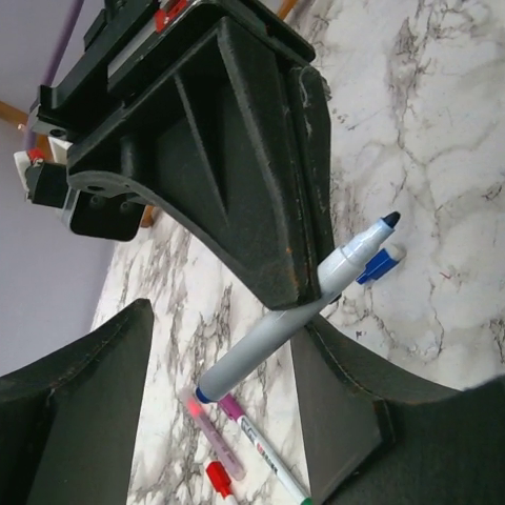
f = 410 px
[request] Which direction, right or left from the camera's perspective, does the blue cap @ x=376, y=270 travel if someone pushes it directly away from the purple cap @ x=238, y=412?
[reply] Right
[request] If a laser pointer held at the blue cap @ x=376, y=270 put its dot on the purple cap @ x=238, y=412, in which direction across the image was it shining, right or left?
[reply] Left
